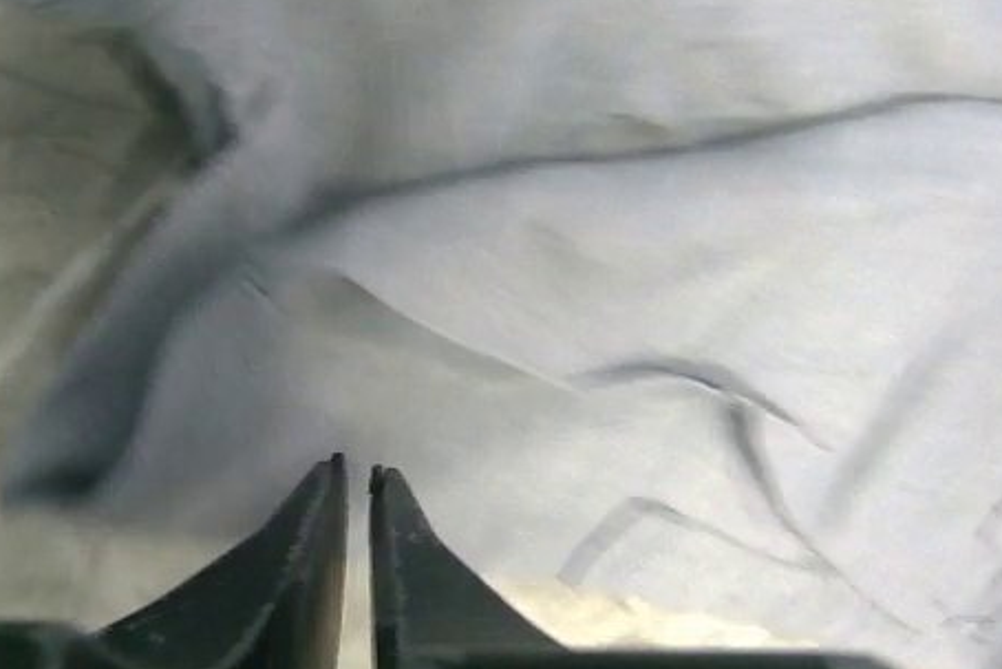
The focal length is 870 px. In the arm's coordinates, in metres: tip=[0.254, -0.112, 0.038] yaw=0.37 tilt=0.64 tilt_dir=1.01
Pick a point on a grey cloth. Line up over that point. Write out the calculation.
Grey cloth: pixel (751, 360)
Where the gripper would land: (304, 422)
Gap right in the picture ≈ 0.122 m
Gap up in the picture ≈ -0.016 m (measured in the arm's xy plane; from this camera angle, the point appears above the landing spot)
Picture right, in the arm's axes = (cos(yaw), sin(yaw)) = (cos(0.37), sin(0.37)) = (0.932, 0.362)
Picture up, in the arm's axes = (-sin(yaw), cos(yaw)) = (-0.362, 0.932)
Move = gap right · picture right + gap up · picture up = 0.122 · (0.932, 0.362) + (-0.016) · (-0.362, 0.932) = (0.119, 0.029) m
Goal = tip + move = (0.254, -0.112) + (0.119, 0.029) = (0.373, -0.083) m
Length of the move = √(0.119² + 0.029²) = 0.122 m
Already lined up (within 0.02 m)? 0.122 ≥ 0.02, so no
